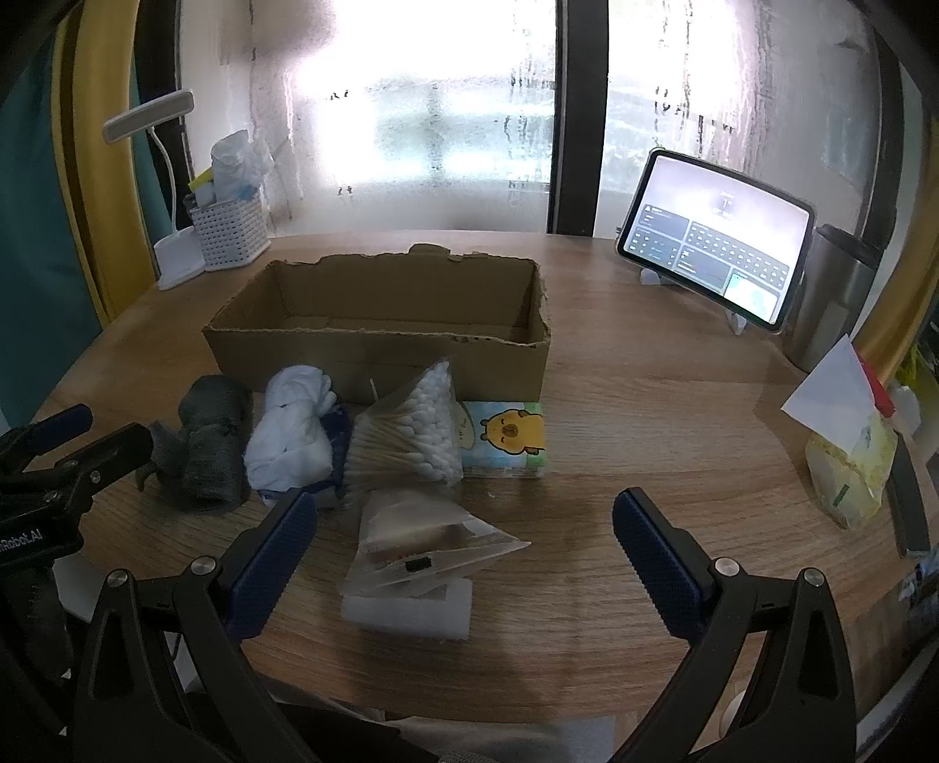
Width-wise, the yellow cartoon located at (x=516, y=433) comes in at 0.04 m.
A straight line from the cardboard box located at (x=360, y=318) to the yellow cartoon located at (x=516, y=433) would be 0.21 m long.
The camera sees the cardboard box located at (x=360, y=318) at a depth of 0.34 m.
Looking through the camera, the yellow cartoon located at (x=516, y=433) is about 0.21 m away.
